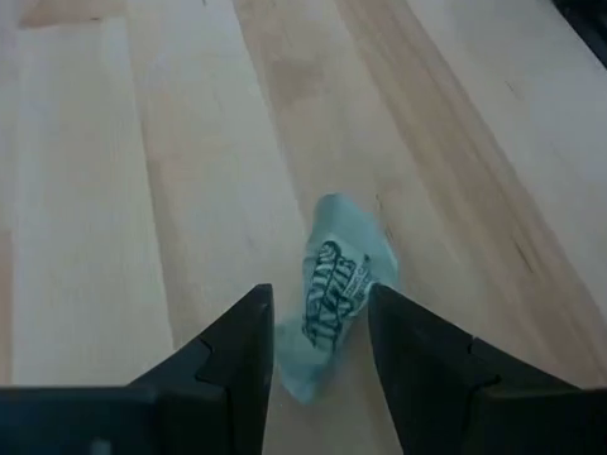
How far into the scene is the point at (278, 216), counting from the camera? 13.4 cm.
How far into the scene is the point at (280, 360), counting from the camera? 10.9 cm.
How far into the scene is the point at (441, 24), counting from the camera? 18.1 cm.
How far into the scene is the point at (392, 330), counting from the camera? 8.8 cm.
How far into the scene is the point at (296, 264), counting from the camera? 12.7 cm.
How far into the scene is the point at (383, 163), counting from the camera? 14.6 cm.
